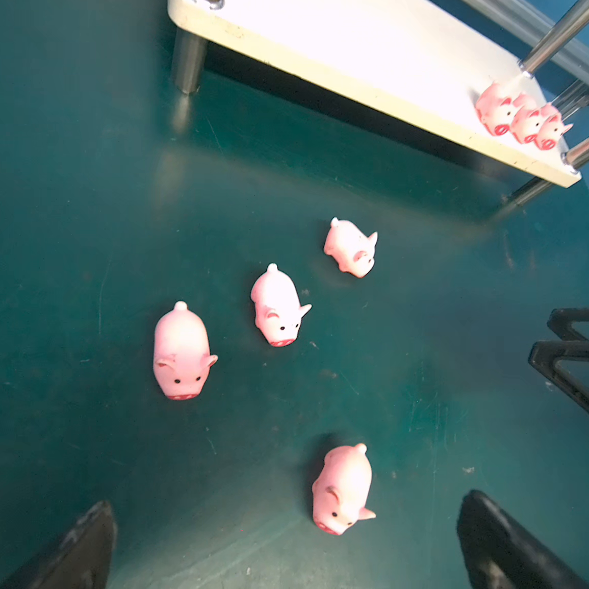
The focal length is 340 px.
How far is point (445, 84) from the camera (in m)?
0.344
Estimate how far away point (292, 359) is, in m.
0.241
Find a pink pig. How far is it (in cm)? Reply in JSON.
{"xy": [340, 488], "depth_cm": 20.0}
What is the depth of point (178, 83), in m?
0.277
